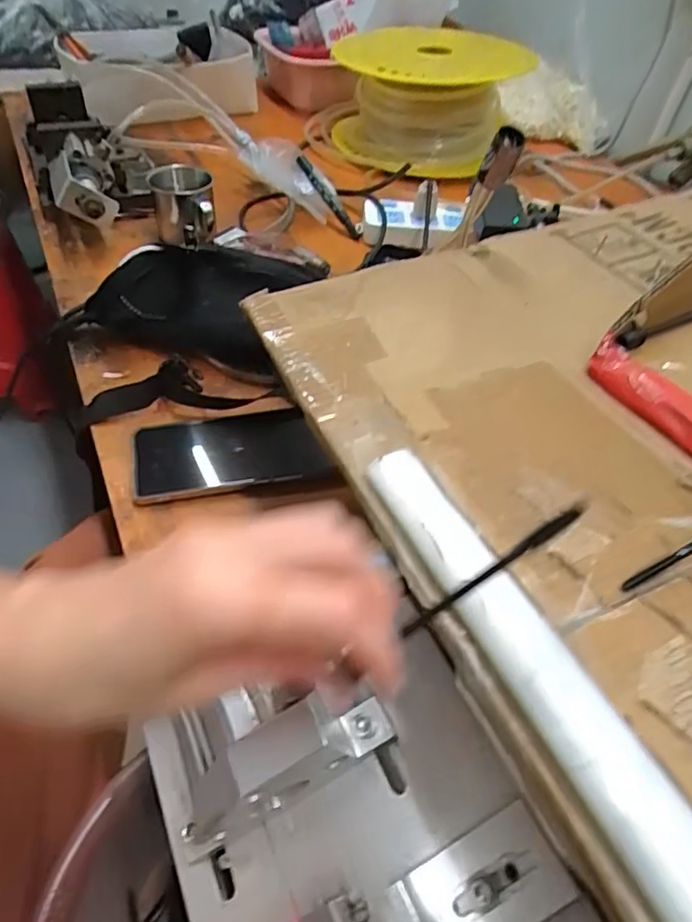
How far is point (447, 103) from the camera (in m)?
0.776
